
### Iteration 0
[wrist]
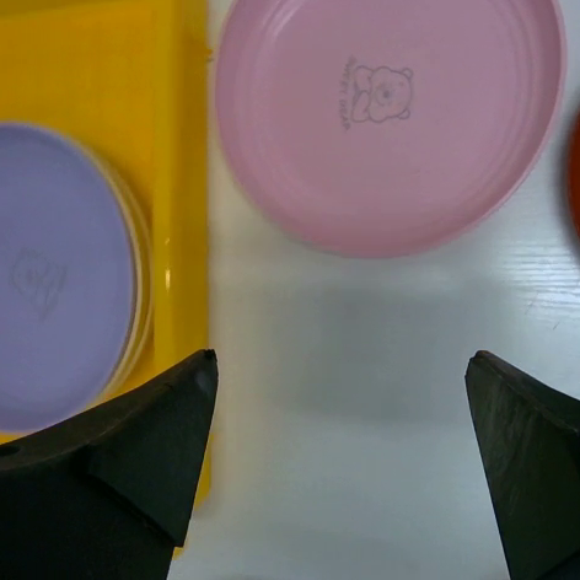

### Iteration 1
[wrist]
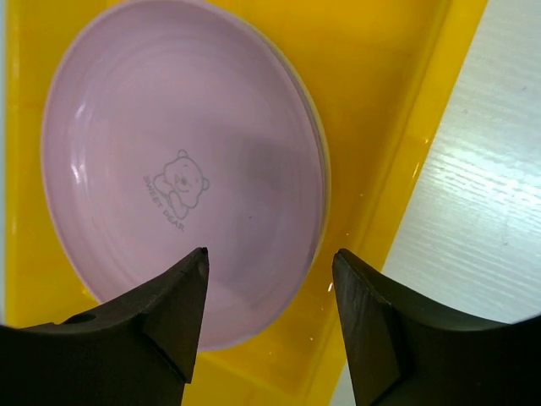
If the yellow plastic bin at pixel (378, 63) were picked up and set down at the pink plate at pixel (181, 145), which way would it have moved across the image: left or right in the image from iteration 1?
Left

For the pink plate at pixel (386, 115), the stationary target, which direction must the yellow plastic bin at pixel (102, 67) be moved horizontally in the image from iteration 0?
Right

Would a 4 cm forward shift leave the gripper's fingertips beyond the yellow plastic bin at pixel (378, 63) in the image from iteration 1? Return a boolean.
False

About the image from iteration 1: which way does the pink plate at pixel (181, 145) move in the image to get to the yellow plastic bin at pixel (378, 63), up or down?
Up

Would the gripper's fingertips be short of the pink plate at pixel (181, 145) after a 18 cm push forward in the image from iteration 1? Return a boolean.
False

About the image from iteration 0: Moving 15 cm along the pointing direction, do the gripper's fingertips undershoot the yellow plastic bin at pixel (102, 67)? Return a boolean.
True

